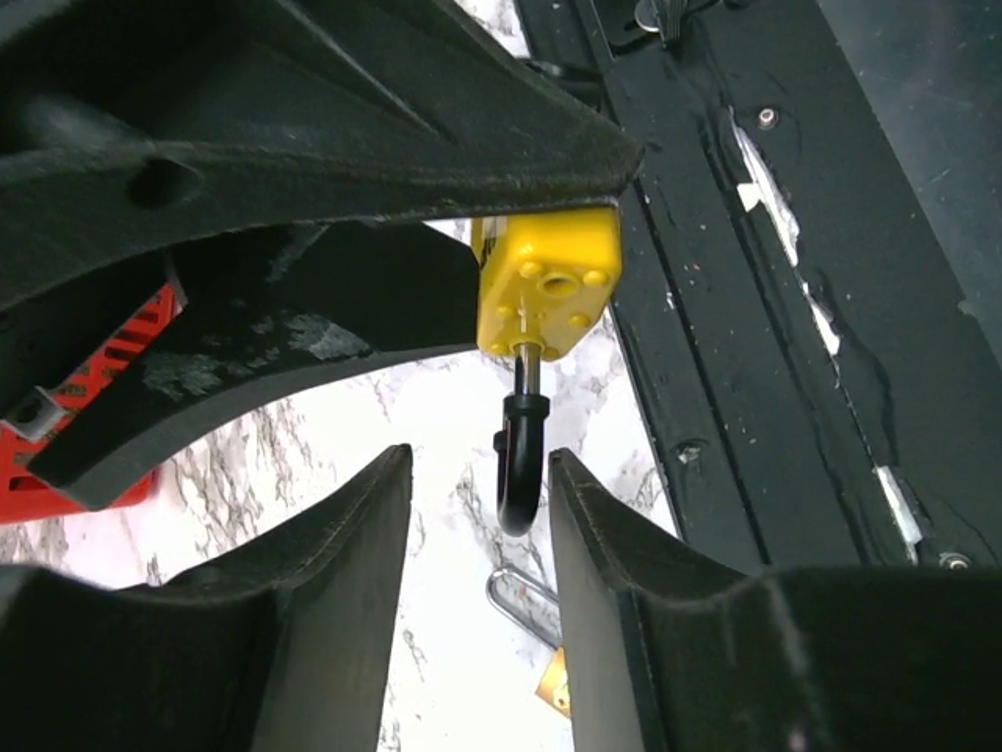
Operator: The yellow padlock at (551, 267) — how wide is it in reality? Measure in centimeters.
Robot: 2.9
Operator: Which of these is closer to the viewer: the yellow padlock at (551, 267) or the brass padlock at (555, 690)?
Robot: yellow padlock
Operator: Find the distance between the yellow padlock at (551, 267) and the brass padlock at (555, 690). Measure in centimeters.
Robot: 27.7
